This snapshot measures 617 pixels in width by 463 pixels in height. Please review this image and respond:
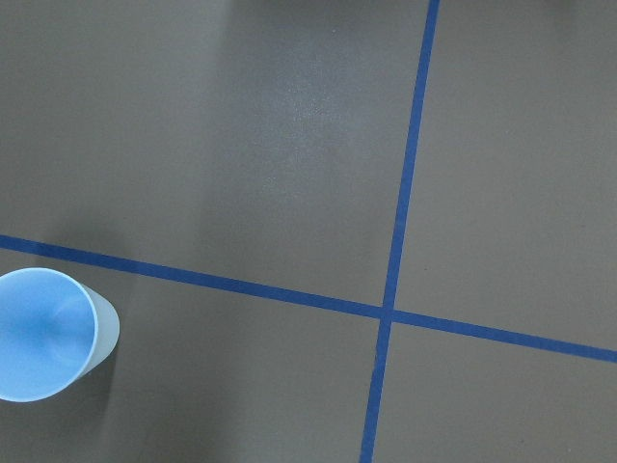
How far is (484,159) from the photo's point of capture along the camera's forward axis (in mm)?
407

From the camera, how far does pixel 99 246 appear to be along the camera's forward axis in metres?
0.353

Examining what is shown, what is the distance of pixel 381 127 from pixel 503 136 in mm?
117

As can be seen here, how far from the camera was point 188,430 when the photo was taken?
33.7 centimetres

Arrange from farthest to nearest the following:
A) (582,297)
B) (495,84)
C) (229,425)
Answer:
(495,84) → (582,297) → (229,425)

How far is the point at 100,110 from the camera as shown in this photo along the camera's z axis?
0.372m

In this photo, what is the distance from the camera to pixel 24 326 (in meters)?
0.316

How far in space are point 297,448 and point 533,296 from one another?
0.238 m

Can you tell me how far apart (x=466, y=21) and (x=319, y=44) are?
148mm

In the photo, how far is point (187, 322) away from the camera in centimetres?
35.1

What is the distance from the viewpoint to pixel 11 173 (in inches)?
13.95

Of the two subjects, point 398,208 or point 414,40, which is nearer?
point 398,208

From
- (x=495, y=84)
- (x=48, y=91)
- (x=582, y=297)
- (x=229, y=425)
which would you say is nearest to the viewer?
(x=229, y=425)

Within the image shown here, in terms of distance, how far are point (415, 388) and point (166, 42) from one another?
363mm

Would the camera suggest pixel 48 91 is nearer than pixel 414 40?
Yes

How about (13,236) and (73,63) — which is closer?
(13,236)

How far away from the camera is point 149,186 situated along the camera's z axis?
36.6cm

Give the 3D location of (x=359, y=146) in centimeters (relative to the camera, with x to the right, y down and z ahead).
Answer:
(4.5, -7.4, 39.4)

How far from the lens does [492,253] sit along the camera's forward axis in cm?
39.2

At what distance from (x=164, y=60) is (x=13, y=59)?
12.3cm

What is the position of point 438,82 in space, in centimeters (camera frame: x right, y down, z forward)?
(12.1, -13.7, 41.5)

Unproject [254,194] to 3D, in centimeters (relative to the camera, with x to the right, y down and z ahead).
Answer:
(-4.6, -3.0, 37.5)

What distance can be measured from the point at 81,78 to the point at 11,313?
0.199 meters
